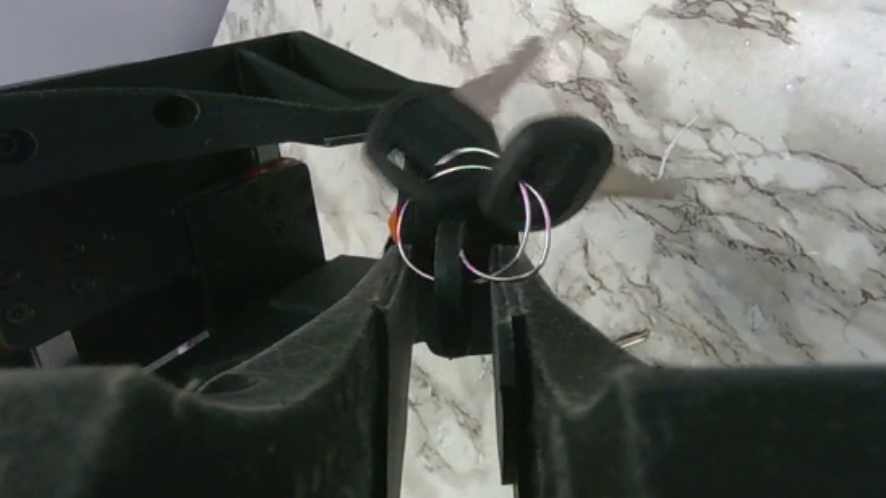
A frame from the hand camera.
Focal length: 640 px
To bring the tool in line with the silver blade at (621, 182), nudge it right.
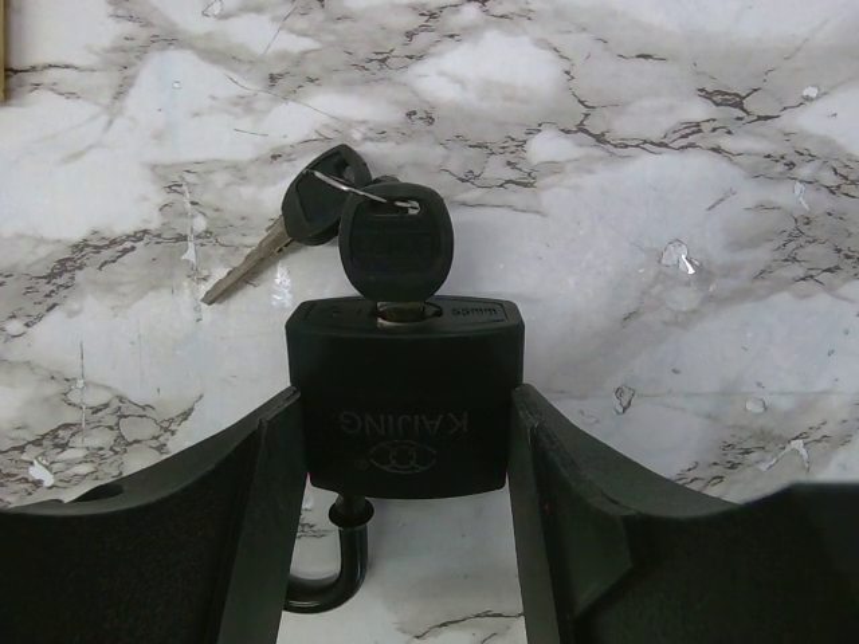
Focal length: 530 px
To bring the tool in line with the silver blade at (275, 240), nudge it left.
